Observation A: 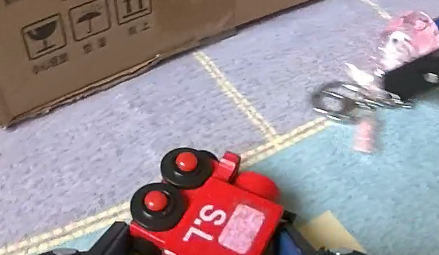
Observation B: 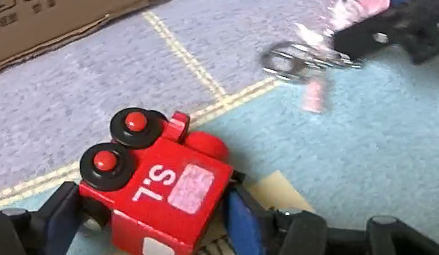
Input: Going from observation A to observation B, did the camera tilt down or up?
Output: Down.
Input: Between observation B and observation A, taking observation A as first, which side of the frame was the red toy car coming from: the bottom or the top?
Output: The bottom.
